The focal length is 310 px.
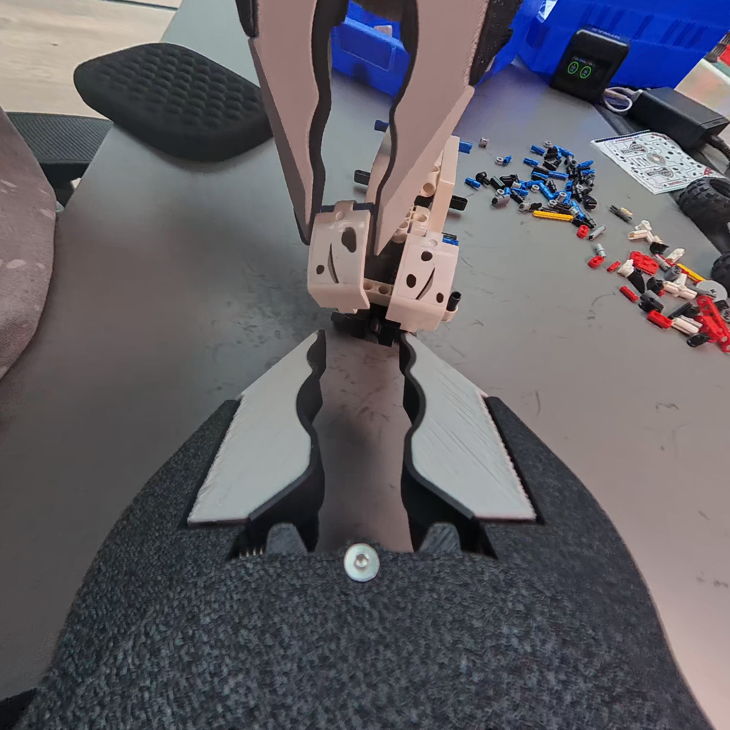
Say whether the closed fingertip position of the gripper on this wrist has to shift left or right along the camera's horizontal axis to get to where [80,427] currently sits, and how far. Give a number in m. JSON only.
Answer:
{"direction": "left", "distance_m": 0.145}

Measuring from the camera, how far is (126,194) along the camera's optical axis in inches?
9.31

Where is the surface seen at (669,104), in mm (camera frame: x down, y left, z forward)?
(-345, -404, 406)

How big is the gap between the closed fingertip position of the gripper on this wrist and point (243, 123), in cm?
26.1

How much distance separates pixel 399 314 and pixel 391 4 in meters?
0.127

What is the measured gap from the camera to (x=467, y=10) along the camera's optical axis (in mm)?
89

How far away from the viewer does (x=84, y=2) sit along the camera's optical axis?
191.0 centimetres

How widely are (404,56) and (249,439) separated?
42.6cm

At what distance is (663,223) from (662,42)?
1.216 ft

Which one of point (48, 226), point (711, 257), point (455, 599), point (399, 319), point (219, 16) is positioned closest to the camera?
point (455, 599)

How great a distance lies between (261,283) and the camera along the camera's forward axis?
0.214 m

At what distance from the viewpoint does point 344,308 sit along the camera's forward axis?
5.35 inches

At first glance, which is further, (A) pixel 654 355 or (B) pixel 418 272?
(A) pixel 654 355

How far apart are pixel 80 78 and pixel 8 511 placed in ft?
1.189

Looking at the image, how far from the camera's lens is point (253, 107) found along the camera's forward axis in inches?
11.34

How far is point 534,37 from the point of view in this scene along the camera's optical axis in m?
0.444

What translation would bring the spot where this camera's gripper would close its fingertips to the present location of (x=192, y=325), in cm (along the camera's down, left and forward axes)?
(-1.0, 10.8, 3.9)

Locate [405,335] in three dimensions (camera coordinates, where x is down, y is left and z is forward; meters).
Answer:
(-0.013, -0.018, 0.137)

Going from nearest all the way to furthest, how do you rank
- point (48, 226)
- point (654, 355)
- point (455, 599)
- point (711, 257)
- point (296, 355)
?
1. point (455, 599)
2. point (296, 355)
3. point (48, 226)
4. point (654, 355)
5. point (711, 257)

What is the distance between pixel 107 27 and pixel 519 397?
301.5 centimetres

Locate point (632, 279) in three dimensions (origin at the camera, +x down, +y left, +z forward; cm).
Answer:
(-7.4, -23.1, 26.4)

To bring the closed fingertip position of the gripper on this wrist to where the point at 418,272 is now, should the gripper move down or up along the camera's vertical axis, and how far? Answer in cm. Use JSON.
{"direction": "up", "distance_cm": 2.6}

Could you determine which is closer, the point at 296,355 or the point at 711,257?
the point at 296,355

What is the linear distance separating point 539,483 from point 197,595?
0.228 feet

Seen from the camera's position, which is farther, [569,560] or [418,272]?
[418,272]

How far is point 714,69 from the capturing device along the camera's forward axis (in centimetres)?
311.2

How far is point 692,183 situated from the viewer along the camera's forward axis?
326 mm
